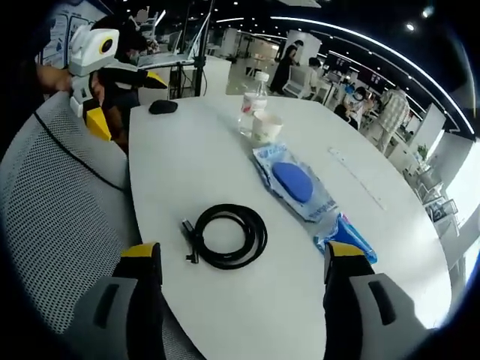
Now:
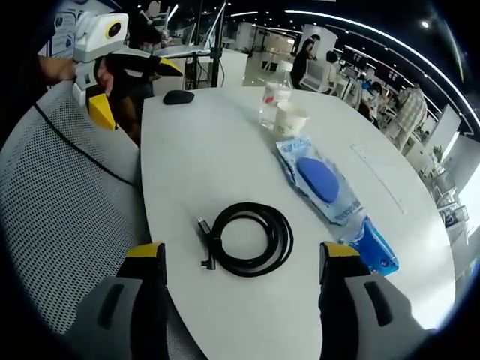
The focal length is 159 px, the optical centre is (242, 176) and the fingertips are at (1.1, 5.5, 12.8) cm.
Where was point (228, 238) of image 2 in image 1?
[209, 235]
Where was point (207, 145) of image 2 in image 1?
[190, 153]
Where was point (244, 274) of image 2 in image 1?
[224, 267]
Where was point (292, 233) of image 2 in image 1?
[267, 230]
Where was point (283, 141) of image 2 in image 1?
[259, 147]
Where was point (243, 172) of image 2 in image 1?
[222, 177]
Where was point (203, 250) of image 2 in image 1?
[187, 247]
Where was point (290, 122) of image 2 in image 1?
[266, 130]
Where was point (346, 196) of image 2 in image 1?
[321, 196]
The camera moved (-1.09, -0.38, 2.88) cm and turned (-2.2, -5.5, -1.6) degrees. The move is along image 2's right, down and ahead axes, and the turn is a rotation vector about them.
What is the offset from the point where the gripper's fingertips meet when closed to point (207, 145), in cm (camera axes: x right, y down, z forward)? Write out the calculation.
In image 1: (190, 153)
Lens distortion: small
Without the rotation = (190, 153) rotated by (2.2, 5.5, 1.6) degrees = (207, 146)
Parallax in y = 146 − 145 = 1 px, too small to triangulate
Estimated depth ≈ 31.2 cm
Right of the camera ≈ -7.1 cm
Down from the camera ≈ -6.3 cm
Offset = (right, down, depth) − fingertips = (-7.1, -6.3, 31.2) − (1.1, 5.5, 12.8) = (-8.2, -11.8, 18.4) cm
If I closed now, would that point be between the fingertips? no
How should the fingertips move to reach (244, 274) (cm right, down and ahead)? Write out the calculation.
In image 1: (224, 267)
Lens distortion: too large to triangulate
Estimated depth ≈ 16.1 cm
Right of the camera ≈ 0.2 cm
Down from the camera ≈ 11.5 cm
Offset = (right, down, depth) − fingertips = (0.2, 11.5, 16.1) − (1.1, 5.5, 12.8) = (-0.9, 6.0, 3.3) cm
If I closed now, would that point be between the fingertips? no
